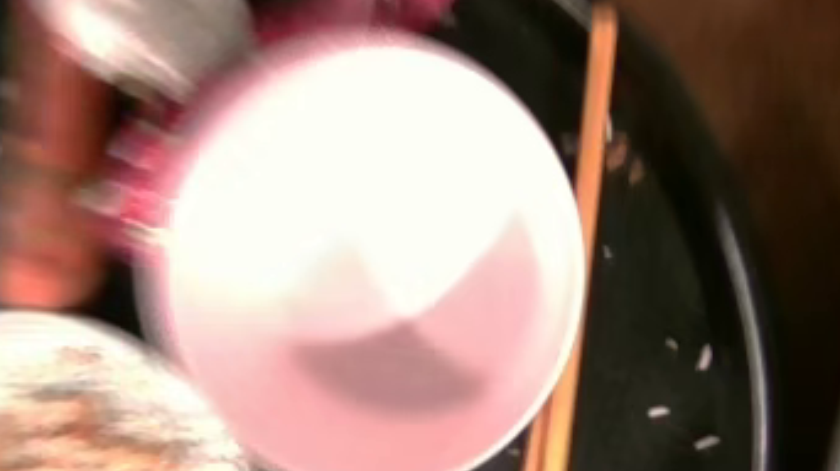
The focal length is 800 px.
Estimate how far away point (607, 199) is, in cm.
24.4
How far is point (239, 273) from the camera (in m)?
0.246
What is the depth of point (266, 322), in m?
0.250
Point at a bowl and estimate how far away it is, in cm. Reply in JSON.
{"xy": [362, 275], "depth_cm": 26.3}
